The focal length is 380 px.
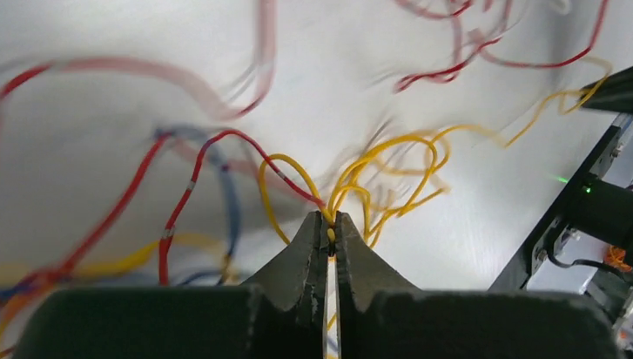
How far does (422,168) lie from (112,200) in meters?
0.144

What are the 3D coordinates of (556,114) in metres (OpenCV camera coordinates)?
(0.190, -0.051, 0.286)

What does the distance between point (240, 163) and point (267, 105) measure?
2.1cm

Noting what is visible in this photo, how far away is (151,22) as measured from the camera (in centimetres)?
9.6

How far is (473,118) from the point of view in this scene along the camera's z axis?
0.686 ft

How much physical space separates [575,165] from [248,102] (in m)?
0.385

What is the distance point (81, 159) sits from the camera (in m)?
0.099

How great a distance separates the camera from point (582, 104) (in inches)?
9.95

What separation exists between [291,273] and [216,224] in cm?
5.4

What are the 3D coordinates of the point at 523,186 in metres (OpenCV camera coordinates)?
(0.172, 0.006, 0.303)

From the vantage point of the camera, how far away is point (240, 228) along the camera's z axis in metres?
0.139

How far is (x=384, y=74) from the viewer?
0.500 feet

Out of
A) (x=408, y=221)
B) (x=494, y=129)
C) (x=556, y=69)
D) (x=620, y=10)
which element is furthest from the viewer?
(x=620, y=10)

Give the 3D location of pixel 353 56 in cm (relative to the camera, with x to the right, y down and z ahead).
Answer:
(1.4, -4.6, 13.9)

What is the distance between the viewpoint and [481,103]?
0.686 feet

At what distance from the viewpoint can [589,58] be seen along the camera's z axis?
0.284m

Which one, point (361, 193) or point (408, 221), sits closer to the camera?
point (361, 193)

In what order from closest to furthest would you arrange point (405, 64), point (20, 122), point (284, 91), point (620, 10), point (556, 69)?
point (20, 122)
point (284, 91)
point (405, 64)
point (556, 69)
point (620, 10)

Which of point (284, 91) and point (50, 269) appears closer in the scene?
point (50, 269)

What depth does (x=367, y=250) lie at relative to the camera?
0.101m

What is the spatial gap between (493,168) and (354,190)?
0.132m

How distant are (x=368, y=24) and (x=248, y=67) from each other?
5.1cm

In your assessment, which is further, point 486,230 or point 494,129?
point 486,230
